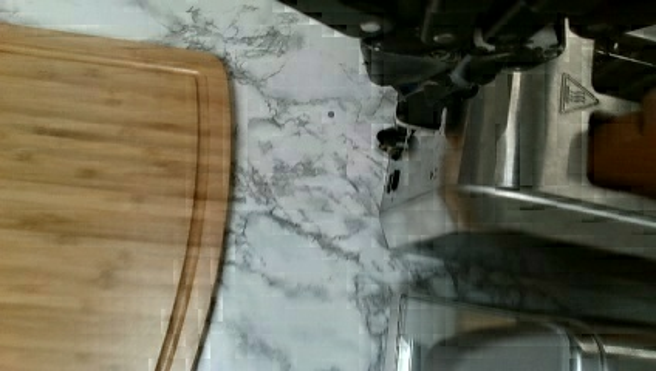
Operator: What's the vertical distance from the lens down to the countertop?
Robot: Approx. 39.9 cm
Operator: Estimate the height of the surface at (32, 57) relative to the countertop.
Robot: Approx. 1.9 cm
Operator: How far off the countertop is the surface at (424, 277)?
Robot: Approx. 0.0 cm
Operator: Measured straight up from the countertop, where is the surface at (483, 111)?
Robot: Approx. 17.1 cm
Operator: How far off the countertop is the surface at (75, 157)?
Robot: Approx. 1.8 cm
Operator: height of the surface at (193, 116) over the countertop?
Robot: Approx. 1.8 cm
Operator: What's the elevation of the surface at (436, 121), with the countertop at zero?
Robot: Approx. 14.3 cm
